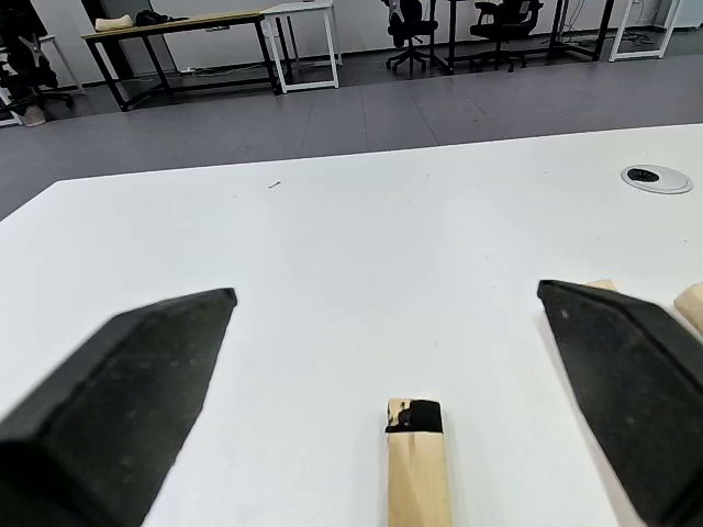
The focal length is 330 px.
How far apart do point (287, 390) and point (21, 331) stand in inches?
9.77

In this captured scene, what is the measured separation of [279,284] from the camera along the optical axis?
0.959 feet

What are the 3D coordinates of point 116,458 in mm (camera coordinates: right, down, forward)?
(-39, 27, 51)

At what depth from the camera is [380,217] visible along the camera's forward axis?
361 millimetres

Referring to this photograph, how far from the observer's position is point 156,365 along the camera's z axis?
6.3 centimetres

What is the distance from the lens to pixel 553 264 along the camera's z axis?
11.39 inches

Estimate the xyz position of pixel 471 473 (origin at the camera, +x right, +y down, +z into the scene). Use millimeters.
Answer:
(52, 98, 169)

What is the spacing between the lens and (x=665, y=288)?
0.848 ft

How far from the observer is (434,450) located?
157mm

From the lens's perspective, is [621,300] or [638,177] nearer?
[621,300]

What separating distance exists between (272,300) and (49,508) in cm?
24.0

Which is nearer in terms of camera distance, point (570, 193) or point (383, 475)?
point (383, 475)

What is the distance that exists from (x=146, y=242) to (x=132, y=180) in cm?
19.1

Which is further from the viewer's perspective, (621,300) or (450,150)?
(450,150)

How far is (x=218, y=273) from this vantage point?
312 mm

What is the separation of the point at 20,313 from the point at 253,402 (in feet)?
0.841

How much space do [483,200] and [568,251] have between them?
0.362ft

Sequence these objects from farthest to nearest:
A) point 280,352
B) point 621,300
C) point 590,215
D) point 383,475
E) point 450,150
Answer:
point 450,150
point 590,215
point 280,352
point 383,475
point 621,300

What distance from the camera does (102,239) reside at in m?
0.374

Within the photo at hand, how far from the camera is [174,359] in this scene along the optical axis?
6.9 centimetres

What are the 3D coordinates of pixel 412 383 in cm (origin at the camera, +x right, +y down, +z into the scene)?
(2.8, 6.5, 21.0)

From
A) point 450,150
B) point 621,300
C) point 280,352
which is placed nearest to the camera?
point 621,300

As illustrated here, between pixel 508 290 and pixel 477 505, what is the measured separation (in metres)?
0.161
